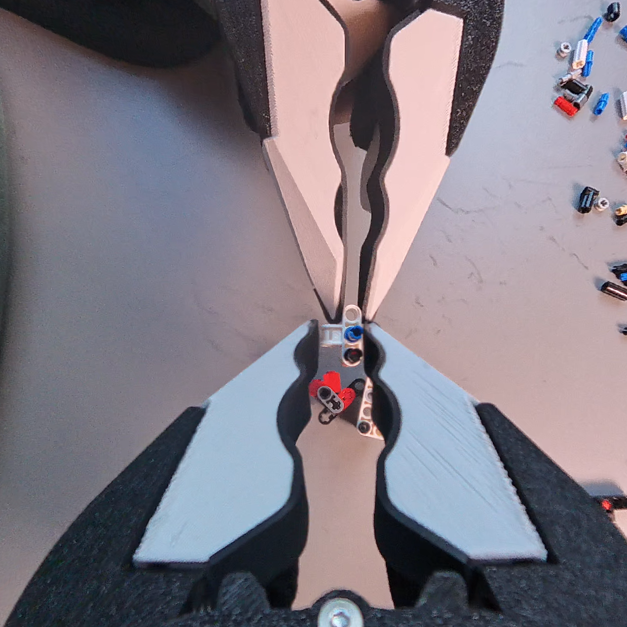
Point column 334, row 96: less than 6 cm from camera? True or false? False
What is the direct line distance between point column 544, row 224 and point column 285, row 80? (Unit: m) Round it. 0.20
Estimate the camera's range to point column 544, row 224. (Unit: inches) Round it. 10
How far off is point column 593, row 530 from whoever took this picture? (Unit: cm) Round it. 6
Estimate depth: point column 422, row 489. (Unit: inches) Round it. 3
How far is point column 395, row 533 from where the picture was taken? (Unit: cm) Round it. 7
